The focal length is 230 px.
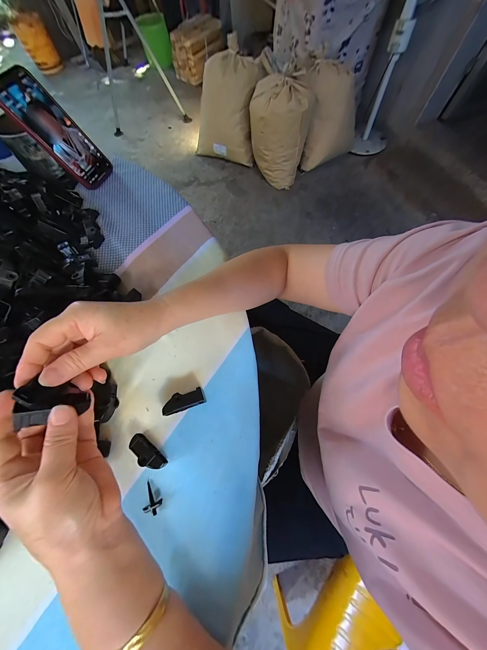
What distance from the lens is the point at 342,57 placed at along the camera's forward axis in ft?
5.043

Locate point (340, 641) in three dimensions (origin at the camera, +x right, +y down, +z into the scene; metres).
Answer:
(0.209, 0.681, 0.487)

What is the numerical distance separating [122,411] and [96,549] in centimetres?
13.4

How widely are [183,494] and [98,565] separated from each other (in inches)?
3.79

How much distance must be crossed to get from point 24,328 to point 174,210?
290 mm

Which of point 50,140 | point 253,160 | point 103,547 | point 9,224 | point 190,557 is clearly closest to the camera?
point 103,547

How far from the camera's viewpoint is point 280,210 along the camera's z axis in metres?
1.541

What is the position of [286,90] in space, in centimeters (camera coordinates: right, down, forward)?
(23.8, -130.9, 126.2)

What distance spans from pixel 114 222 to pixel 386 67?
231.6 cm

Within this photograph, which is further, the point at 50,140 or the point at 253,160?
the point at 253,160

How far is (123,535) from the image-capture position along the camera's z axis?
17.6cm

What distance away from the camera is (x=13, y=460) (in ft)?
0.564

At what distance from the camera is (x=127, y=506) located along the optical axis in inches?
9.24

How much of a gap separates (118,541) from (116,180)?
1.819ft

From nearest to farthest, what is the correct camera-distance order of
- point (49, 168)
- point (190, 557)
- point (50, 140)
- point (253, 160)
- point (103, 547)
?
point (103, 547) → point (190, 557) → point (50, 140) → point (49, 168) → point (253, 160)

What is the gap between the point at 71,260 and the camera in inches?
12.85

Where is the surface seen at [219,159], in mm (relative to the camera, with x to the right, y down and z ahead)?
(-189, -1294, 1765)

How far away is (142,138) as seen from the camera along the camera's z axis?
2046mm

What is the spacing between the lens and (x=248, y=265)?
0.980 feet

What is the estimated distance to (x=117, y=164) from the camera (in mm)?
469

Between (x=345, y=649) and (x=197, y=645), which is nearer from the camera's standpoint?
(x=197, y=645)
